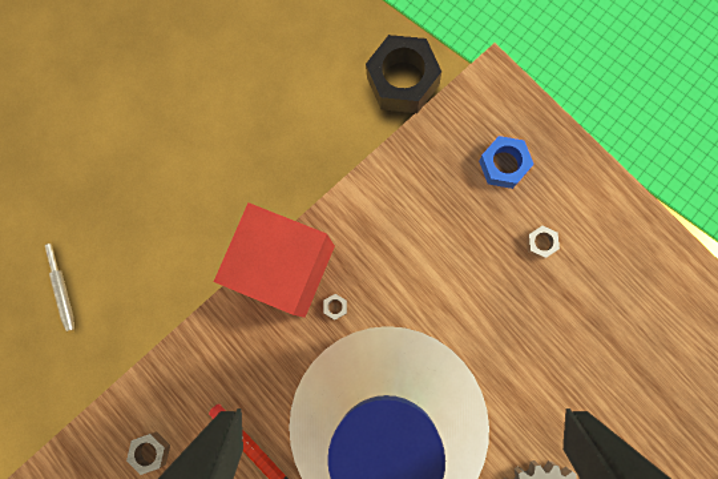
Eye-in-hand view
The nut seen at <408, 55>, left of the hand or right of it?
Right

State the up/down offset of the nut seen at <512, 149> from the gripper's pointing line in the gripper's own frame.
4.7 centimetres up

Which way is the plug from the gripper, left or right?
Left

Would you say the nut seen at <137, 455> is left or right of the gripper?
Left

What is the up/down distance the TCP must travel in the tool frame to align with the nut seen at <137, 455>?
11.9 centimetres down

